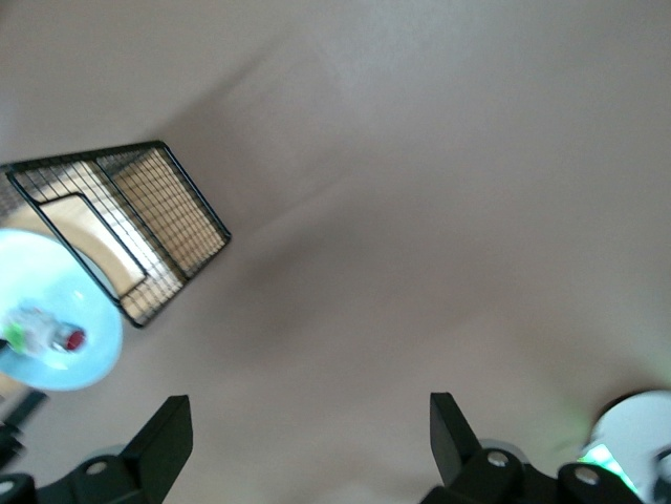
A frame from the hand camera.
- tray (x, y): (136, 230)
- estimated depth of the spot at (489, 279): 0.561 metres.
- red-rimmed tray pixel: Can't see any red-rimmed tray.
